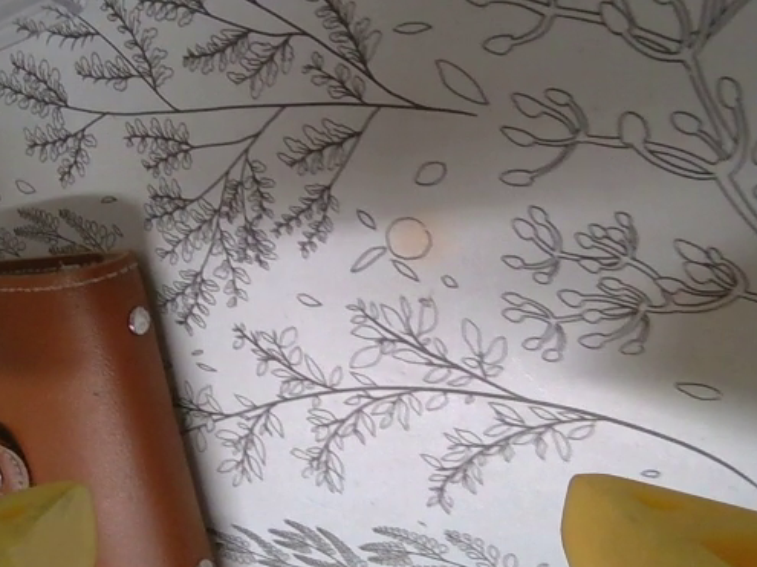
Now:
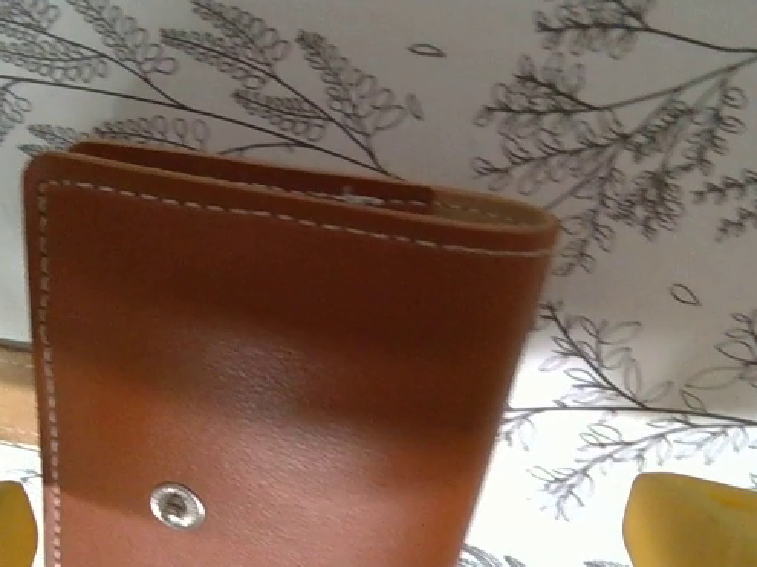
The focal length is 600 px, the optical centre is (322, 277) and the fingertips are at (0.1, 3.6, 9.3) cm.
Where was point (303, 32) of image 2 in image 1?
[60, 210]
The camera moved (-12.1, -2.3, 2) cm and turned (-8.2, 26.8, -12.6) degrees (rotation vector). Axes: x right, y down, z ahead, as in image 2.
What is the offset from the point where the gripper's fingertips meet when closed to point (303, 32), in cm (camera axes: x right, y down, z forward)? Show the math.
In image 1: (60, 210)
Lens distortion: small
Corrected for the turn = (60, 210) rotated by (8.2, -26.8, 12.6) degrees = (-377, -55)
Parallax in x = -377 − 303 = -680 px
Pixels from centre = -377 − 322 = -699 px
Depth = (focal length × move right − pixels from centre × move ahead) ÷ parallax = (600 × (-12.1) − (-699) × 2) ÷ (-680) = (-7260 − (-1398)) ÷ (-680) = -5862 ÷ (-680) = 8.6 cm
Right of the camera = (x − centre x) × depth ÷ focal length = (303 − 322) × 8.6 ÷ 600 = -0.3 cm
Down from the camera = (y − centre y) × depth ÷ focal length = (32 − 277) × 8.6 ÷ 600 = -3.5 cm
From the fingertips = (right, down, depth) − fingertips = (-0.3, -3.5, 8.6) − (0.1, 3.6, 9.3) = (-0.4, -7.1, -0.7) cm
Between the fingers? no
